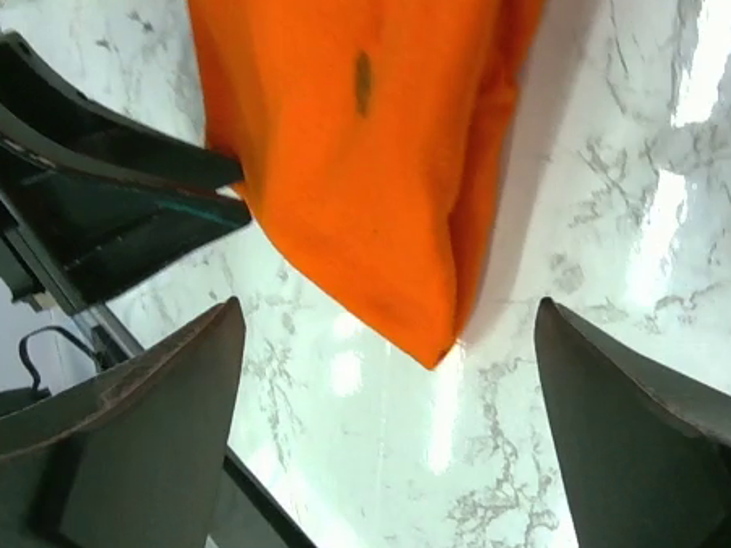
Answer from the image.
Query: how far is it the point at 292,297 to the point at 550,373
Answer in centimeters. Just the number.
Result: 22.4
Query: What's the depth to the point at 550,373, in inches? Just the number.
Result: 5.4
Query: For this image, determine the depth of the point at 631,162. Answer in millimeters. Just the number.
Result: 172
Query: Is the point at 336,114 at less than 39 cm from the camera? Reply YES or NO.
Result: YES
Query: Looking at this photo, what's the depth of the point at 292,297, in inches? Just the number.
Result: 13.7
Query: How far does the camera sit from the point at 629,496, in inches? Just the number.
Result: 3.6
